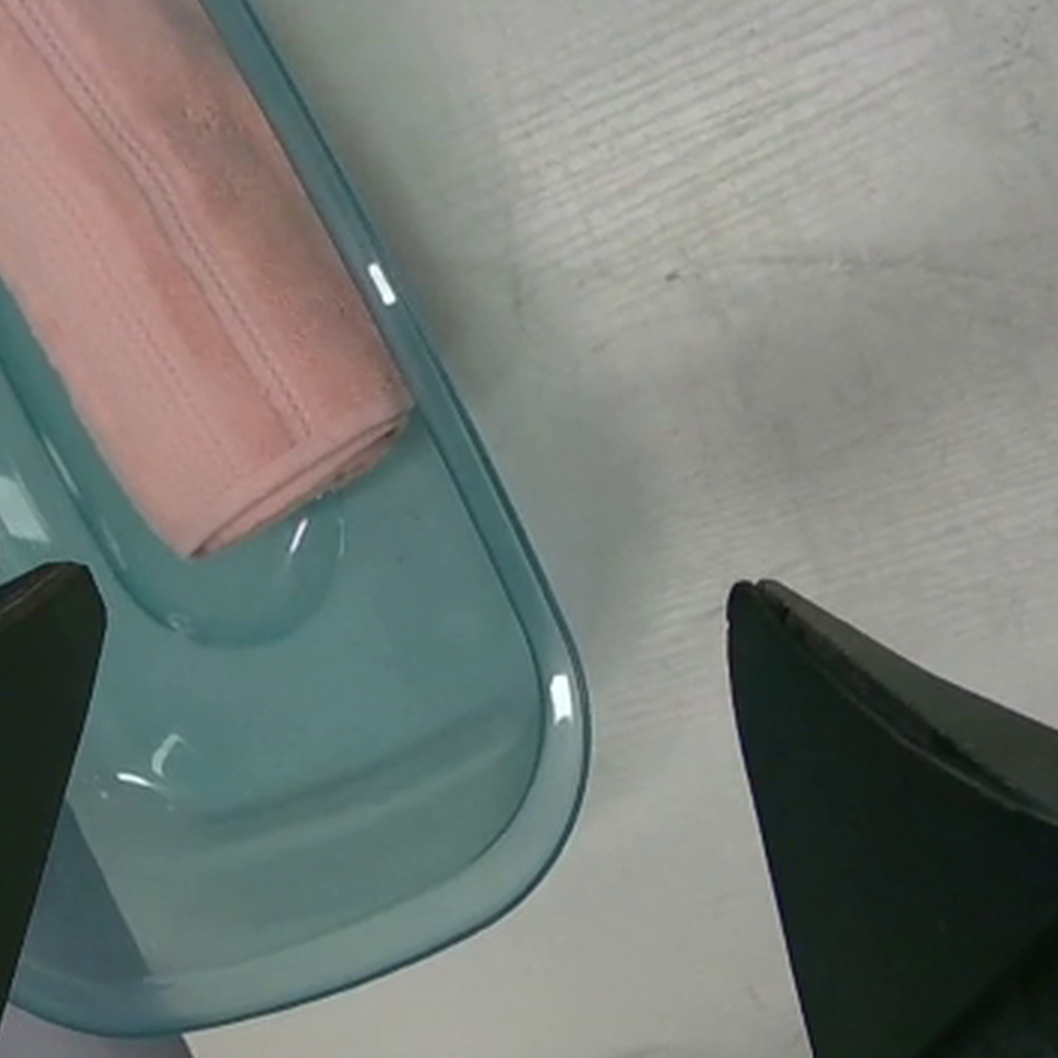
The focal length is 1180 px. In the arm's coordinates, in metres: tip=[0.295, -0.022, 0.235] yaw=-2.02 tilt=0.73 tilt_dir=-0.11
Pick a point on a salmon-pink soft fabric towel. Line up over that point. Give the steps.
Salmon-pink soft fabric towel: pixel (31, 46)
Where the gripper would land: (651, 378)
Error right in the picture ≈ -0.156 m
Error up in the picture ≈ 0.090 m
Picture right, in the arm's axes = (cos(yaw), sin(yaw)) = (cos(-2.02), sin(-2.02)) = (-0.434, -0.901)
Picture up, in the arm's axes = (-sin(yaw), cos(yaw)) = (0.901, -0.434)
Move = error right × picture right + error up × picture up = -0.156 × (-0.434, -0.901) + 0.090 × (0.901, -0.434) = (0.149, 0.101) m
New position = tip + move = (0.295, -0.022) + (0.149, 0.101) = (0.444, 0.079) m
Length of the move = √(0.149² + 0.101²) = 0.180 m
Lined up already (within 0.02 m)? 0.180 ≥ 0.02, so no
